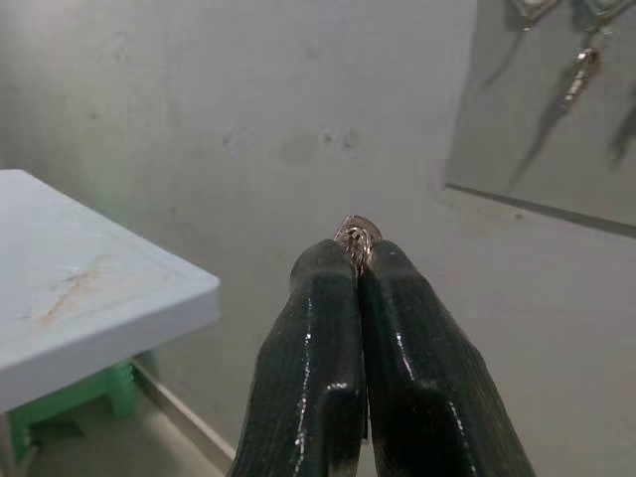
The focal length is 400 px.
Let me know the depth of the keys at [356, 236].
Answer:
10.0 centimeters
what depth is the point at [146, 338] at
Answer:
42.6 centimeters
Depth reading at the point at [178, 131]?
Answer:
85.7 centimeters
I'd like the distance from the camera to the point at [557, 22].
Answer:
37.7 centimeters
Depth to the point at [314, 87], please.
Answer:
58.8 centimeters
